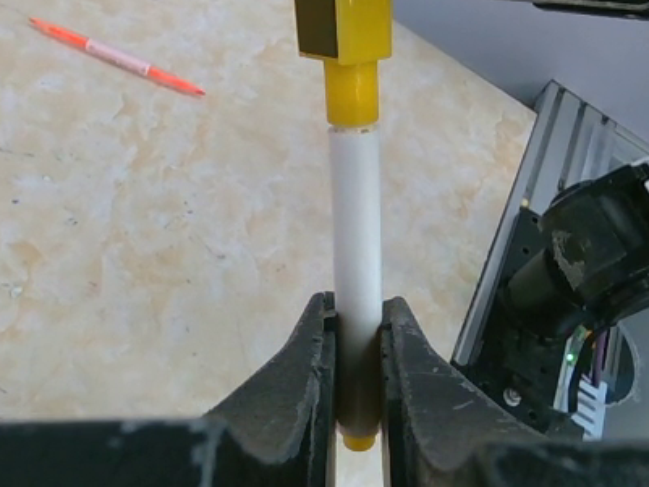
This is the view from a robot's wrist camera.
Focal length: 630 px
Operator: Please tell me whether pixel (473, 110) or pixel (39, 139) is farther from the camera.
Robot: pixel (473, 110)
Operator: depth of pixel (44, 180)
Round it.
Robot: 0.42 meters
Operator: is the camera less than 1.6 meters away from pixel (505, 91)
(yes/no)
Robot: yes
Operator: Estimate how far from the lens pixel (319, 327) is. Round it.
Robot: 0.12 meters
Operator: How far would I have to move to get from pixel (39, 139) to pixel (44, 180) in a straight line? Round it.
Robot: 0.03 meters
